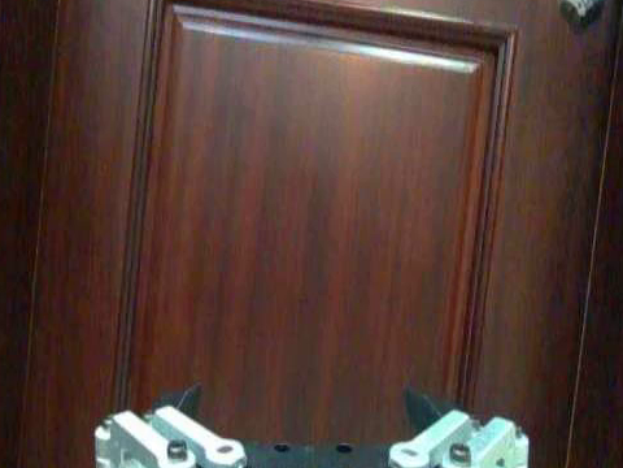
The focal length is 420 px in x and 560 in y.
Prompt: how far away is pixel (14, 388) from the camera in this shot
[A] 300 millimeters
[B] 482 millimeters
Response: B

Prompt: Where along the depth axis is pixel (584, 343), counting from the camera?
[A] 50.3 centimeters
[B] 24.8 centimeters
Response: A

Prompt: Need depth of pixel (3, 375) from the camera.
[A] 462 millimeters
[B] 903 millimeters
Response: A

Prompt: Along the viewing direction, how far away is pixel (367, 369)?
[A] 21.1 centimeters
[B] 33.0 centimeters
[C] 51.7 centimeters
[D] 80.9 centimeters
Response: C

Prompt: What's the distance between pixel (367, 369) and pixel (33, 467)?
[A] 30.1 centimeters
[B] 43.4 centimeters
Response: B

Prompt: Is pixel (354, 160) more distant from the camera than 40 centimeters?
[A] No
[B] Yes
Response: B

